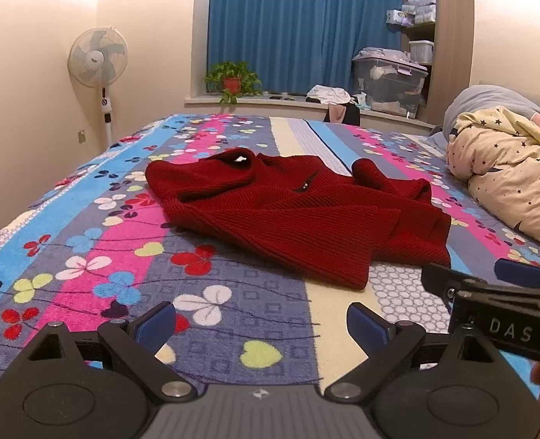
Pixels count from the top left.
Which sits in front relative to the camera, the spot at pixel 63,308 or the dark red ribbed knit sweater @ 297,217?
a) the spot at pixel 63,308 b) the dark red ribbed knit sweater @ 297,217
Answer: a)
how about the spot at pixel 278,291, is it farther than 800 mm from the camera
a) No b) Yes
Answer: a)
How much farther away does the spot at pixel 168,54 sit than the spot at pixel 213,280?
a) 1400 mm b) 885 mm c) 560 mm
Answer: a)
